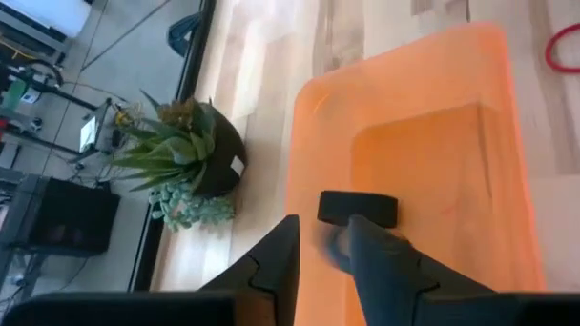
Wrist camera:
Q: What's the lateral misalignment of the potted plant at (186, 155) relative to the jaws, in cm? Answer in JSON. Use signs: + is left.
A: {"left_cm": 9.9}
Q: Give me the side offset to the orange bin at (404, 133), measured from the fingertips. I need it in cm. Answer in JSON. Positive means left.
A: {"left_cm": -7.1}
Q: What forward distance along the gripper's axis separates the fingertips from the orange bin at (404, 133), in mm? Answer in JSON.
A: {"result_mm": 133}
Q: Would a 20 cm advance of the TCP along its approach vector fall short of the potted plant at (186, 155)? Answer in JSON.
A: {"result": false}
